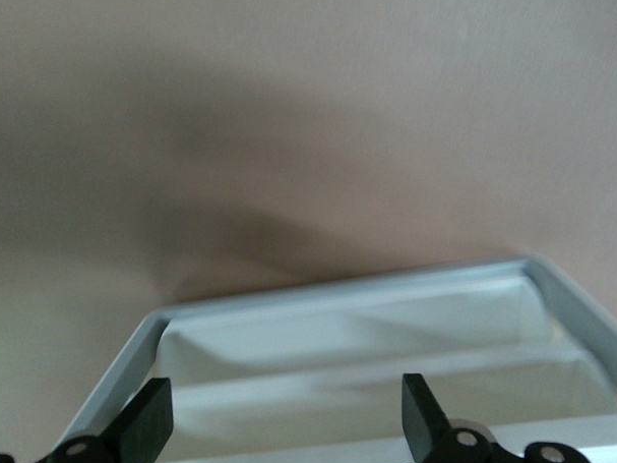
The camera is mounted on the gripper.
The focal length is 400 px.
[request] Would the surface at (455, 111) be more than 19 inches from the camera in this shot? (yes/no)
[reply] No
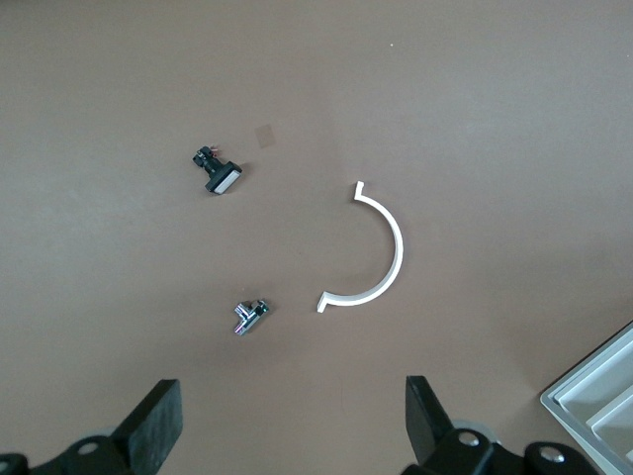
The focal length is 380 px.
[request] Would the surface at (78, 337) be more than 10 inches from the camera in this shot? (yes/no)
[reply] Yes
